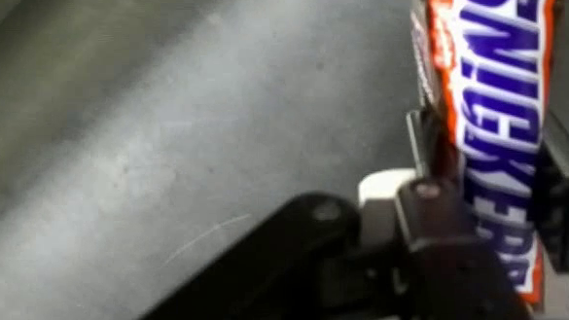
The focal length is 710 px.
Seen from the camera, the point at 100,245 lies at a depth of 24.5 centimeters.
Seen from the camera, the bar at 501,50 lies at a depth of 13.2 centimeters.
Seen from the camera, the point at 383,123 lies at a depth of 22.6 centimeters.
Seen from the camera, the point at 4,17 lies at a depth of 19.4 centimeters.
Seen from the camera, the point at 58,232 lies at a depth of 24.4 centimeters.
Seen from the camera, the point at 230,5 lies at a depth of 21.6 centimeters.
